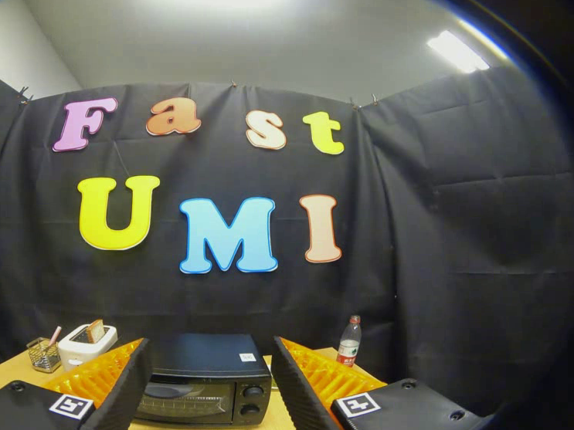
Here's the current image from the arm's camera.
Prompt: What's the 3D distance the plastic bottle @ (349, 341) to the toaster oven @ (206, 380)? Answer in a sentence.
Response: My estimate is 45.4 cm.

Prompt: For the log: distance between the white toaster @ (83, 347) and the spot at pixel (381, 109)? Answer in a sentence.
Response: My estimate is 161.0 cm.

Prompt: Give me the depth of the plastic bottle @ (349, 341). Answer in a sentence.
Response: It's about 62.5 cm away.

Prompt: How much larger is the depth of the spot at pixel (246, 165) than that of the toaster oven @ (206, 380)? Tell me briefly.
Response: About 70.9 cm.

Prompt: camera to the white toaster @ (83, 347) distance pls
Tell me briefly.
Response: Somewhere near 34.3 cm.

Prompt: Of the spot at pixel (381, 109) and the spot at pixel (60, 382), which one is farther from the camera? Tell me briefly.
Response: The spot at pixel (381, 109).

